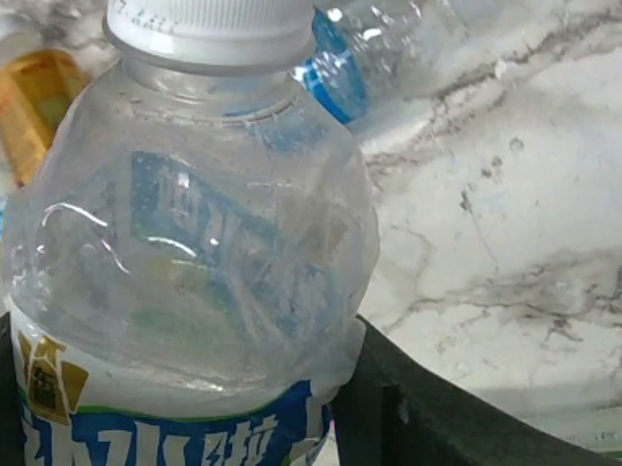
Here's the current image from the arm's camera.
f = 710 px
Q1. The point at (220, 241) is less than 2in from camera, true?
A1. no

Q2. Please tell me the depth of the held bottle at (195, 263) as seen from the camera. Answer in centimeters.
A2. about 10.2cm

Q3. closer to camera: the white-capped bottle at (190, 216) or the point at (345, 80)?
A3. the white-capped bottle at (190, 216)

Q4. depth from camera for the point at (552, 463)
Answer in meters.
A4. about 0.072m

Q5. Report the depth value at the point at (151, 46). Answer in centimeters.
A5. about 10.0cm

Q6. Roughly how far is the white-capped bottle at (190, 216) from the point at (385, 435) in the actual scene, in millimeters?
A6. about 42mm

